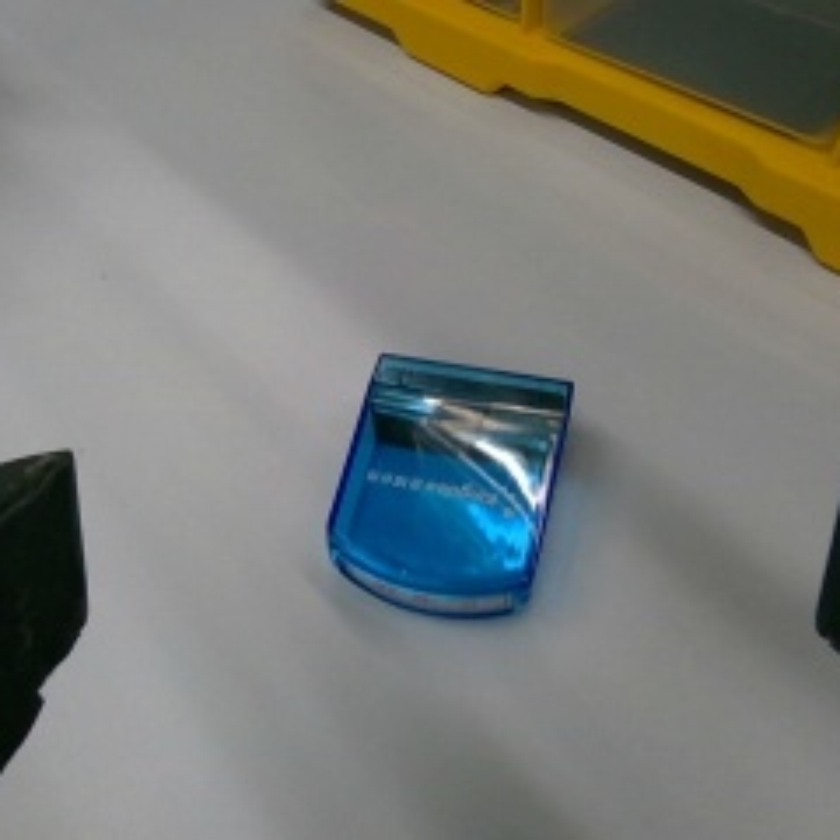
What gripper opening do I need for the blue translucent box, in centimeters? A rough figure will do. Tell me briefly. The blue translucent box: about 5 centimetres.
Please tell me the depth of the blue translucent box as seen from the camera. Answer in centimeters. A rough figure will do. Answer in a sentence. The blue translucent box sits about 17 centimetres away.
